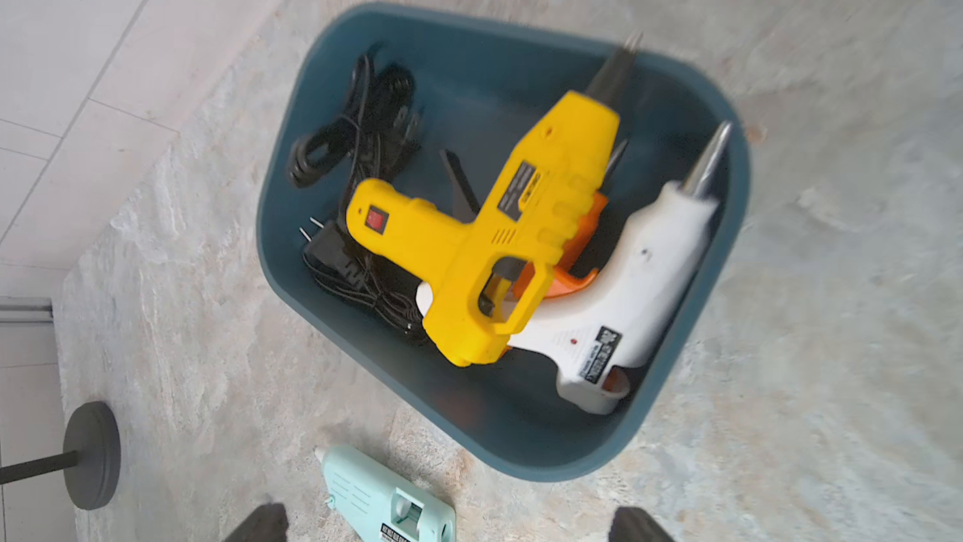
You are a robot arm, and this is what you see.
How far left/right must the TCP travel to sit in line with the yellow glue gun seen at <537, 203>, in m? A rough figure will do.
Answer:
right 0.03 m
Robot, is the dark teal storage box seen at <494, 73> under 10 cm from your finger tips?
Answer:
no
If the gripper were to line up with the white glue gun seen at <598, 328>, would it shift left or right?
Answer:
right
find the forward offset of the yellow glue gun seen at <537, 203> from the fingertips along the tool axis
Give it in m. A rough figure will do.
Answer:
about 0.10 m
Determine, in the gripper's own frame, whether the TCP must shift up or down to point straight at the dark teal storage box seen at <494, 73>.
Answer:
up
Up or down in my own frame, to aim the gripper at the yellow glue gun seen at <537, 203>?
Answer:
up
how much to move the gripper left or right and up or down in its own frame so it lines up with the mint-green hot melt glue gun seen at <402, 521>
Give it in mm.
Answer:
left 29 mm / down 163 mm
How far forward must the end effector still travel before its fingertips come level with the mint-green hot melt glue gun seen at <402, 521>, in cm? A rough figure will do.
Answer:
about 12 cm
